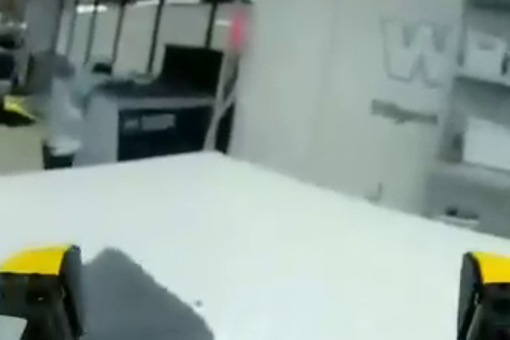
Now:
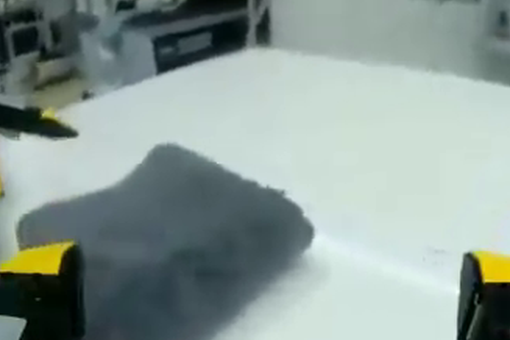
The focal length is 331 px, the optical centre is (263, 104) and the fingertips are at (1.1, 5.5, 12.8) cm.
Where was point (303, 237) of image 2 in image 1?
out of view
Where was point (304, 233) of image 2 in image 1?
[207, 337]
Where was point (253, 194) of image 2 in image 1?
[172, 303]
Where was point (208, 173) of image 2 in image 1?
[140, 279]
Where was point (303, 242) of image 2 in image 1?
out of view
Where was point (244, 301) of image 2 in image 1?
out of view
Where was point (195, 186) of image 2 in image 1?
[129, 285]
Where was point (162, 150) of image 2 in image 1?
[107, 253]
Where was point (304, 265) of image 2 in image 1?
out of view
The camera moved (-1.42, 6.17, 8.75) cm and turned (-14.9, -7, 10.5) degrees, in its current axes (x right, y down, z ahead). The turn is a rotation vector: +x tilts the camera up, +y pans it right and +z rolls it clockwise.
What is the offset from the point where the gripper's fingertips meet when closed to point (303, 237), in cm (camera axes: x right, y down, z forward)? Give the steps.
Same point in image 1: out of view, so can't triangulate
Depth ≈ 21.6 cm
Right of the camera ≈ 2.8 cm
Down from the camera ≈ 9.3 cm
Offset = (right, down, depth) - fingertips = (2.8, 9.3, 21.6) - (1.1, 5.5, 12.8) = (1.7, 3.8, 8.8) cm
Between the fingers? no
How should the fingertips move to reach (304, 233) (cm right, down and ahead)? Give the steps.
Same point in image 1: (207, 337)
Lens distortion: too large to triangulate
Depth ≈ 21.8 cm
Right of the camera ≈ 2.9 cm
Down from the camera ≈ 9.0 cm
Offset = (right, down, depth) - fingertips = (2.9, 9.0, 21.8) - (1.1, 5.5, 12.8) = (1.8, 3.5, 9.0) cm
Between the fingers? no
